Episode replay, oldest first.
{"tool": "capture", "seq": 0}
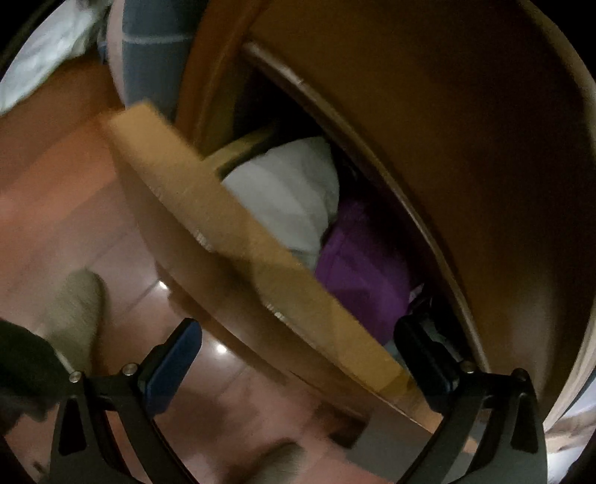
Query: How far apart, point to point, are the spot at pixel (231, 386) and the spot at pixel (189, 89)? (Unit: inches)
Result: ~8.7 inches.
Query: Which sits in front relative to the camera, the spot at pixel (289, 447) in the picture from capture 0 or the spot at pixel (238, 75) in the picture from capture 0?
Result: The spot at pixel (238, 75) in the picture from capture 0.
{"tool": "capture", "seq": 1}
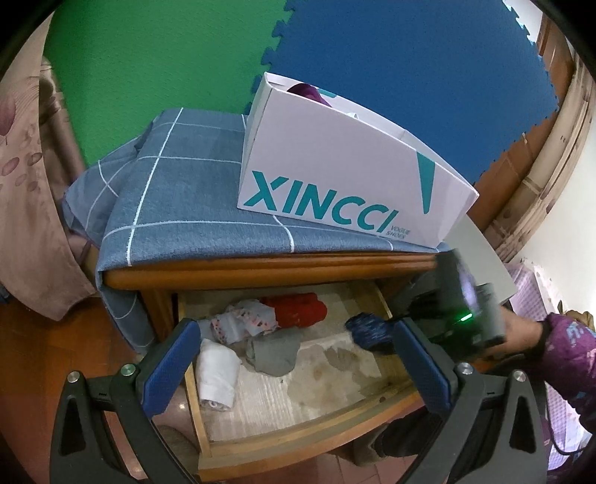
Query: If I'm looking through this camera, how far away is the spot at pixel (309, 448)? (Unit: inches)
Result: ~6.9 inches.
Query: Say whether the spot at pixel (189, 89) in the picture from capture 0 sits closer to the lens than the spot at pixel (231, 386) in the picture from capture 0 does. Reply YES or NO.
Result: YES.
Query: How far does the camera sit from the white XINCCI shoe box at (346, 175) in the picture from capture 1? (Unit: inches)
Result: ~7.9 inches.
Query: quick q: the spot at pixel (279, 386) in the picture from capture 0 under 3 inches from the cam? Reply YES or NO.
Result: NO.
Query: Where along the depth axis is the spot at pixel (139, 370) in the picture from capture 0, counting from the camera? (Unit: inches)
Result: ~2.4 inches.
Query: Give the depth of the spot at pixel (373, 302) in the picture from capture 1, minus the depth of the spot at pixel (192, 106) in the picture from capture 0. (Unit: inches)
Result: 12.6 inches.
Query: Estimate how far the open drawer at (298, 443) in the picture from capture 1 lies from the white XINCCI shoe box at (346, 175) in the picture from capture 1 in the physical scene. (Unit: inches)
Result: ~11.4 inches.
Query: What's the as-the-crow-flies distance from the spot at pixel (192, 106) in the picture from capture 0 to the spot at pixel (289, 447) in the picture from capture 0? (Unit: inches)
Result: ~11.4 inches.
